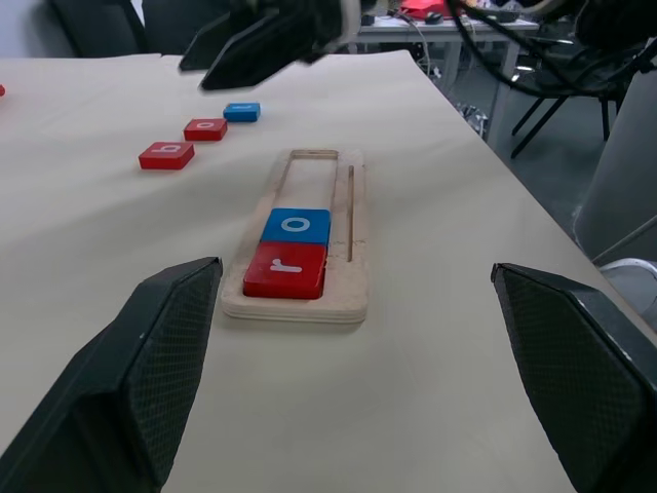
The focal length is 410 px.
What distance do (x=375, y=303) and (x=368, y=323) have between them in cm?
1.1

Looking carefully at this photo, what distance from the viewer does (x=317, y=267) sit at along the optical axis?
16.3cm

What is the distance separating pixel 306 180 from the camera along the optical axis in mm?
244

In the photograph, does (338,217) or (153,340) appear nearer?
(153,340)

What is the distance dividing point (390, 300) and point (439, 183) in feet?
0.390

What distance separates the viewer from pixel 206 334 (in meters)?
0.095

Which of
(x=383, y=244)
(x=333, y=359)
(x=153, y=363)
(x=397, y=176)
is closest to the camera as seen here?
(x=153, y=363)

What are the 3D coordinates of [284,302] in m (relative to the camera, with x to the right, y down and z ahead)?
(-0.016, 0.020, 0.153)

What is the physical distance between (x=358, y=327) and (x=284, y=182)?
0.120m

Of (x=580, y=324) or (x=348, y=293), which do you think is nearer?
(x=580, y=324)

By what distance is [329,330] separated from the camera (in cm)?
15.1

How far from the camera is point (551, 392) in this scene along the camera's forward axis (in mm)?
76

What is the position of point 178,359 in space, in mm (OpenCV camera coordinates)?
(-27, 20, 73)

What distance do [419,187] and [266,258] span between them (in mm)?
123

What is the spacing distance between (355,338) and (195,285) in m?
0.079

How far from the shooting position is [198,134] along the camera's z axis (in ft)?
1.037

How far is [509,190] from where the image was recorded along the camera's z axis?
0.248 meters

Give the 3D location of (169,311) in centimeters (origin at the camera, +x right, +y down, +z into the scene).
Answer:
(-2.7, 1.1, 6.9)

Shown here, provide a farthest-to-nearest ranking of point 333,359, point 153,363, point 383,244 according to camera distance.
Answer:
point 383,244, point 333,359, point 153,363

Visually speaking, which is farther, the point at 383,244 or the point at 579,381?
the point at 383,244

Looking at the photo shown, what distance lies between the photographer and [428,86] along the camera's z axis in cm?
45.3

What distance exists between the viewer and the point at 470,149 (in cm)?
29.9

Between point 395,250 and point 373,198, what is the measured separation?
2.09 inches
